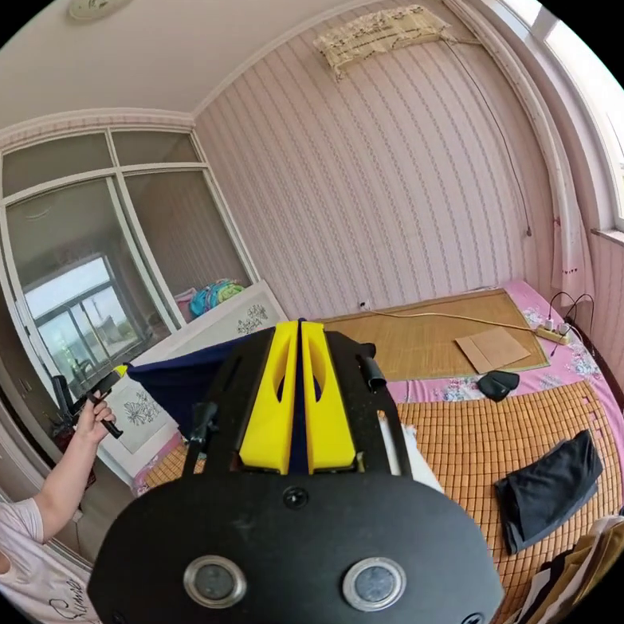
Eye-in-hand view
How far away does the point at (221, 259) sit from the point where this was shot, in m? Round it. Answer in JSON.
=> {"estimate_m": 1.83}
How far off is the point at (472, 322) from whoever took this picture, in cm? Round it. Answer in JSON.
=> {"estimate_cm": 103}
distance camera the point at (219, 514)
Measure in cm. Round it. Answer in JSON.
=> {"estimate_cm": 4}
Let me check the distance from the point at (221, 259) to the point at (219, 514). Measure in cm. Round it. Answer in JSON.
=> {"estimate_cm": 202}
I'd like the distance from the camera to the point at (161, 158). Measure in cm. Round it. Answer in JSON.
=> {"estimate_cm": 130}
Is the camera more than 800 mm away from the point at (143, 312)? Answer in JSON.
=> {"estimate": true}
